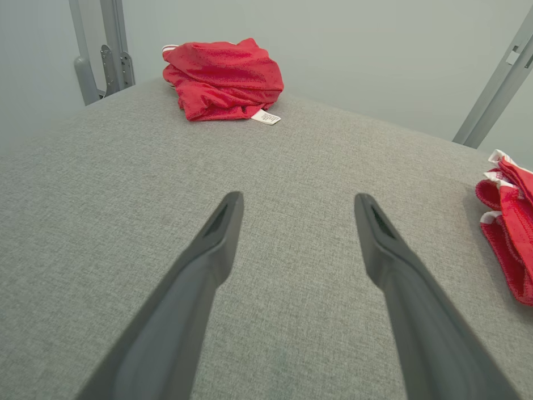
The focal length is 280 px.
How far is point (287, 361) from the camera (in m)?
0.156
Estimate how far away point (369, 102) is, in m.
0.716
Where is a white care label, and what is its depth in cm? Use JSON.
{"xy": [262, 117], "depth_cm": 35.2}
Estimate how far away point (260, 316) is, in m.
0.171
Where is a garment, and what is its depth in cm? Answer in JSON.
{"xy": [222, 74], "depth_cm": 32.8}
